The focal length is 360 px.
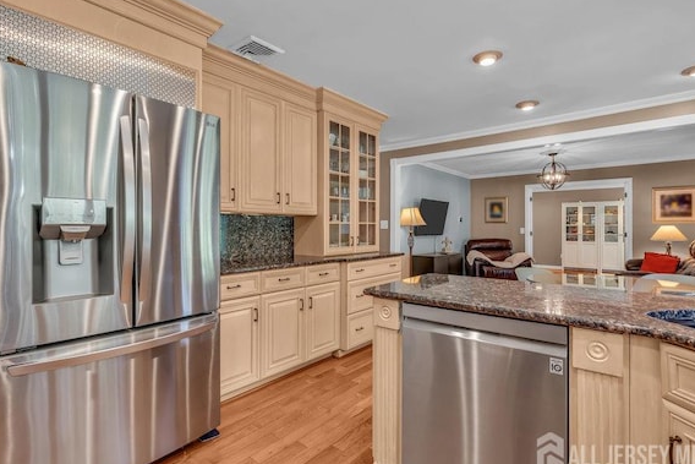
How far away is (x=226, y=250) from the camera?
10.0 ft

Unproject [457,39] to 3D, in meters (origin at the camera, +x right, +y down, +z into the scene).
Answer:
(0.74, -1.31, 2.45)

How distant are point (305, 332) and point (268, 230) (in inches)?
39.9

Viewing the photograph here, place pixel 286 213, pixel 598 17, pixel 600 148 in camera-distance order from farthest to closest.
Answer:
pixel 600 148 > pixel 286 213 > pixel 598 17

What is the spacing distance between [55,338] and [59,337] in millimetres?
12

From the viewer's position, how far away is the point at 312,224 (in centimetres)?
354

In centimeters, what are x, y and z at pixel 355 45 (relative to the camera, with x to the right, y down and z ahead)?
(5, -131, 253)

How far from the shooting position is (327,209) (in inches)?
138

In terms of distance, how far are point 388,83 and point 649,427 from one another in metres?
2.90

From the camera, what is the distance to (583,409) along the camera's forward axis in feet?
4.11

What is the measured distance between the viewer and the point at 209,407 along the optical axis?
2.02 metres

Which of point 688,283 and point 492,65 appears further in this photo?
point 492,65

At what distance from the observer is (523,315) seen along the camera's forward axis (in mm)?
1321

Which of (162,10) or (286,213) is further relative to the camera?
(286,213)

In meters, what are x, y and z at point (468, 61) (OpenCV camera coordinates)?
(0.93, -1.31, 2.79)

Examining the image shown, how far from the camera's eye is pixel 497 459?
1400 millimetres

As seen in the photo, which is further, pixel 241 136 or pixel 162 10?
pixel 241 136

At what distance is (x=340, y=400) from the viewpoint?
2.57 meters

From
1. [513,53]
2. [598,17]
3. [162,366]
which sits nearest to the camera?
[162,366]

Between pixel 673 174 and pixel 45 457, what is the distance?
9305 millimetres

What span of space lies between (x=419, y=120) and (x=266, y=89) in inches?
81.3

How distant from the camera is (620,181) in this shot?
24.5 ft

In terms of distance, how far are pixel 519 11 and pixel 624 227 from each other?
7139 mm
